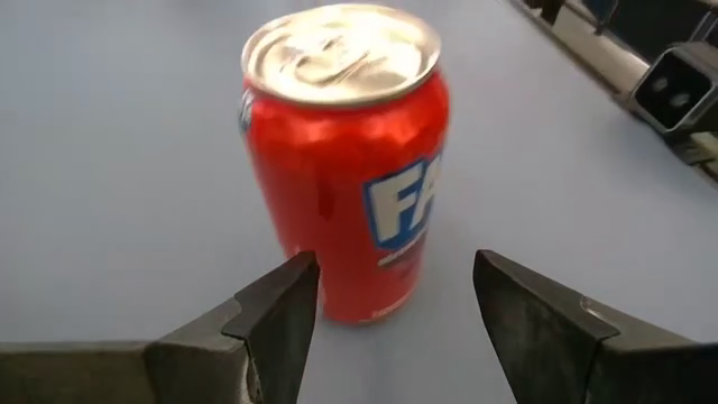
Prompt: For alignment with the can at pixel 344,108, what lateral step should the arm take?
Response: Left 1.4 cm.

